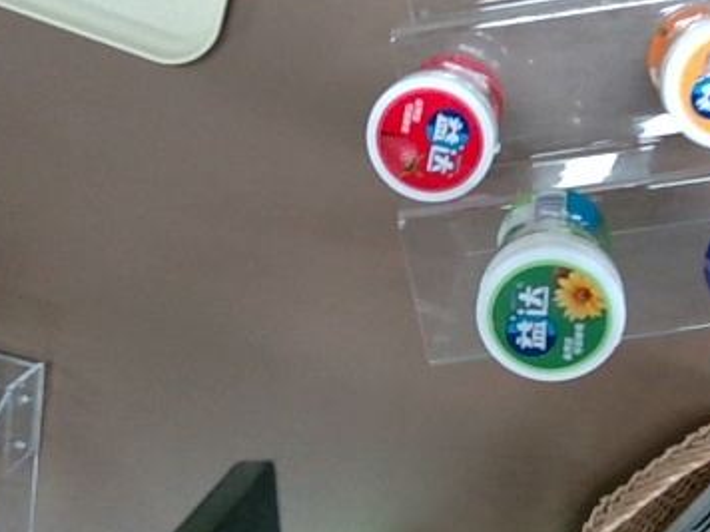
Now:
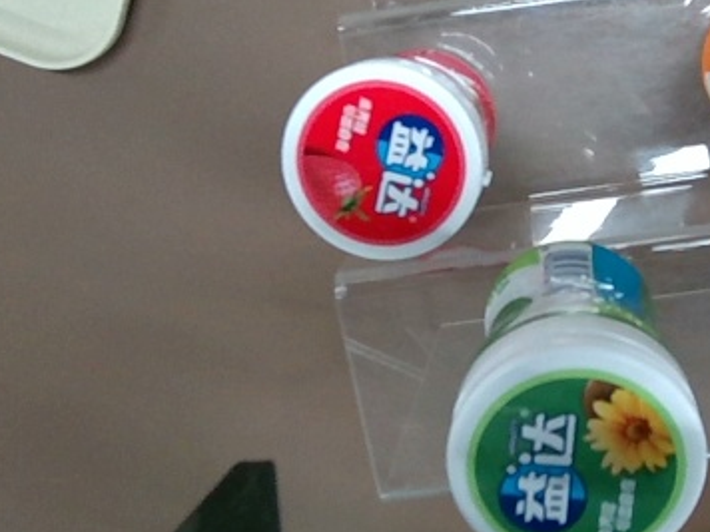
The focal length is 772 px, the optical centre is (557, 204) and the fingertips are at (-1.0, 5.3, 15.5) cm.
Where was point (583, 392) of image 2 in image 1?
[552, 273]
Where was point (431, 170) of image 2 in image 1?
[462, 144]
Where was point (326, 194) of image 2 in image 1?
[395, 160]
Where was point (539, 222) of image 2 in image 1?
[537, 175]
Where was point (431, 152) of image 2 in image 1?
[462, 132]
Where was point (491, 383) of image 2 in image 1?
[500, 270]
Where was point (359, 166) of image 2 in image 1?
[416, 142]
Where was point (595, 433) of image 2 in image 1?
[559, 297]
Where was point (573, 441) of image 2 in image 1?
[547, 301]
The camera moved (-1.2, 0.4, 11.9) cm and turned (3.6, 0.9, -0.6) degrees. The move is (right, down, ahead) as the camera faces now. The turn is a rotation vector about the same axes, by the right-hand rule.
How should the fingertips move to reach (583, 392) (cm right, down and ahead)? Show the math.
Match in image 1: (552, 273)
Lens distortion: small
Without the rotation = (552, 273) rotated by (-3.6, -0.9, 0.6) degrees = (539, 322)
Shift in y = 322 - 392 = -70 px
Pixels from centre = 322 - 204 = 118 px
Depth = (focal length * move down - pixels from centre * move ahead) / shift = (772 * 0.4 - 118 * 11.9) / (-70) = (308.8 - 1404.2) / (-70) = -1095.4 / (-70) = 15.6 cm
Right of the camera = (x - centre x) * depth / focal length = (583 - 557) * 15.6 / 772 = 0.5 cm
Down from the camera = (y - centre y) * depth / focal length = (392 - 204) * 15.6 / 772 = 3.8 cm
Offset = (right, down, depth) - fingertips = (0.5, 3.8, 15.6) - (-1.0, 5.3, 15.5) = (1.5, -1.5, 0.1) cm
Between the fingers? maybe
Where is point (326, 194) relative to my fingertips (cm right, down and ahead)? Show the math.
Match in image 1: (395, 160)
Lens distortion: small
Without the rotation = (395, 160) rotated by (-3.6, -0.9, 0.6) degrees = (383, 207)
Shift in x = 383 - 326 = 57 px
Pixels from centre = 383 - 557 = -174 px
Depth = (focal length * move right - pixels from centre * move ahead) / shift = (772 * (-1.2) - (-174) * 11.9) / 57 = (-926.4 - (-2070.6)) / 57 = 1144.2 / 57 = 20.1 cm
Right of the camera = (x - centre x) * depth / focal length = (326 - 557) * 20.1 / 772 = -6.0 cm
Down from the camera = (y - centre y) * depth / focal length = (194 - 204) * 20.1 / 772 = -0.3 cm
Offset = (right, down, depth) - fingertips = (-6.0, -0.3, 20.1) - (-1.0, 5.3, 15.5) = (-5.0, -5.6, 4.6) cm
Between the fingers? no
